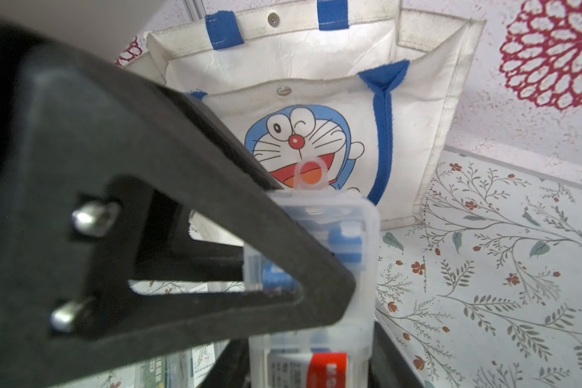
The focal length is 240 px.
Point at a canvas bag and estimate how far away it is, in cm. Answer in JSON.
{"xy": [367, 92], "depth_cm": 20.9}
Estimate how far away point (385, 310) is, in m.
0.29
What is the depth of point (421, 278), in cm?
30.8
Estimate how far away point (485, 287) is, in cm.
29.3
